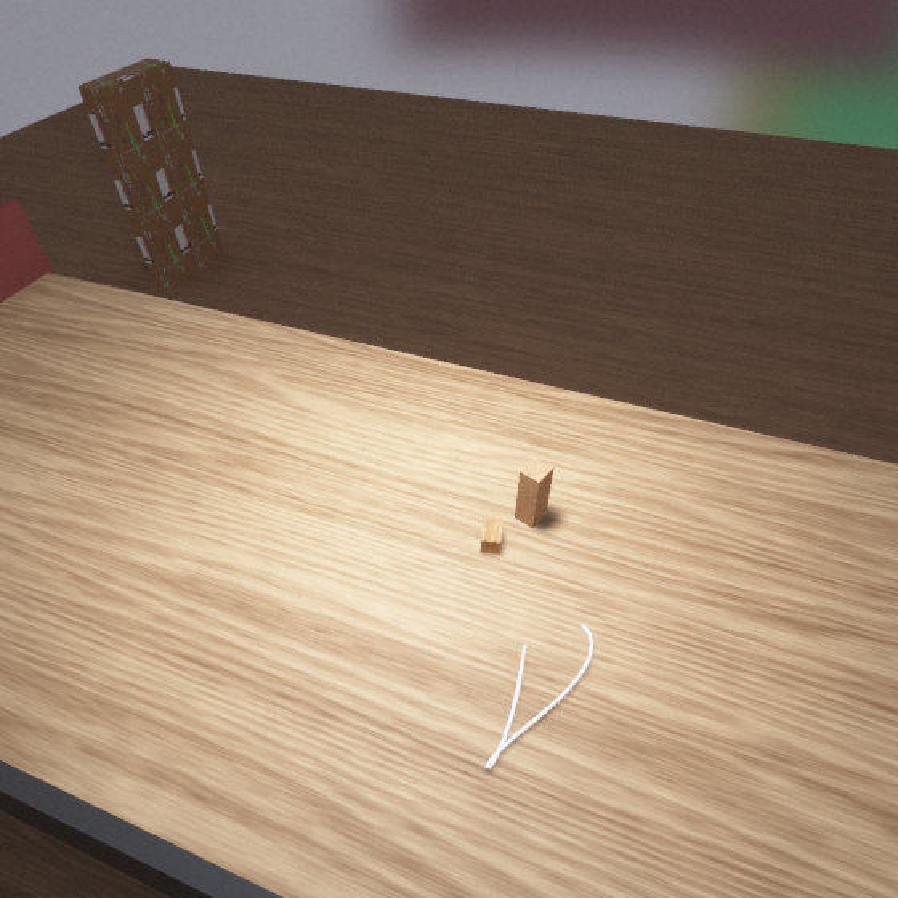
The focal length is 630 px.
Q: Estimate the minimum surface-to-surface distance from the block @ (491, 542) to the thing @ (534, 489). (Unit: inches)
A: 1.3
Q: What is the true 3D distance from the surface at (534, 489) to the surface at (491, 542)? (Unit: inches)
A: 3.8
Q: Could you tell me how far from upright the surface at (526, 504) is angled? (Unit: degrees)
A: 1
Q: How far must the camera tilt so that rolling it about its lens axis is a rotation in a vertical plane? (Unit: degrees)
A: 46
